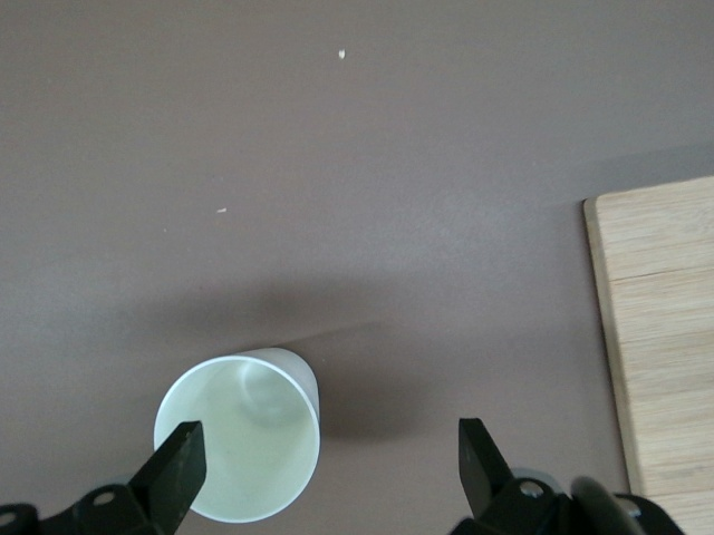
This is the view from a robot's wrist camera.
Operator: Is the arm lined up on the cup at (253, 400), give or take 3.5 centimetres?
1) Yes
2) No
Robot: 2
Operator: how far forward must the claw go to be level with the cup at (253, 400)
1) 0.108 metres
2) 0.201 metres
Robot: 1
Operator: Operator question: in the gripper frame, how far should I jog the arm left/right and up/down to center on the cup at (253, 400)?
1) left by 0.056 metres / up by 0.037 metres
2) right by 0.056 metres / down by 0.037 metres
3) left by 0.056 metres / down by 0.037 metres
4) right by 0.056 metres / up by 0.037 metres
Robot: 3
